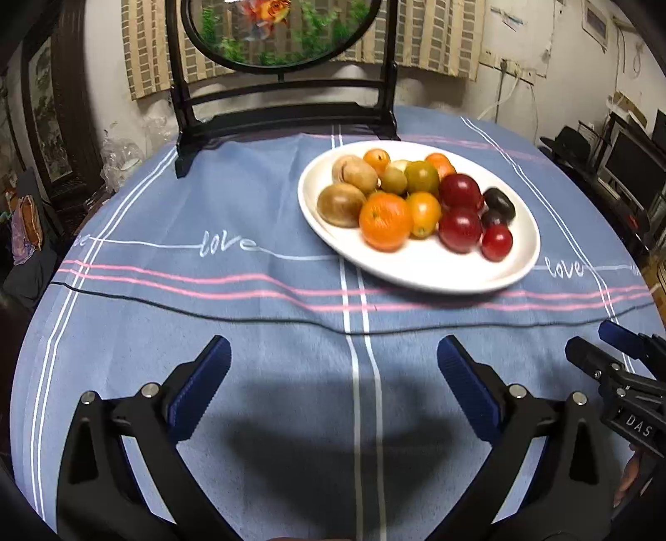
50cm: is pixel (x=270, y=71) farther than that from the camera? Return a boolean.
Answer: false
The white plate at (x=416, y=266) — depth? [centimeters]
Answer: Along the camera's viewing axis, the white plate at (x=416, y=266) is 20.6cm out.
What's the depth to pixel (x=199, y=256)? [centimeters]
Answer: The z-distance from the camera to pixel (x=199, y=256) is 21.6cm.
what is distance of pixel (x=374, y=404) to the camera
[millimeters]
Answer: Measured from the camera, pixel (x=374, y=404) is 140mm away.
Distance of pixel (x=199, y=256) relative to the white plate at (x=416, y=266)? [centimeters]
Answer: Measured point to point, the white plate at (x=416, y=266) and pixel (x=199, y=256) are 19.4cm apart.
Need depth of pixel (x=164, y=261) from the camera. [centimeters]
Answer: From where the picture was taken, pixel (x=164, y=261) is about 21.1cm away.
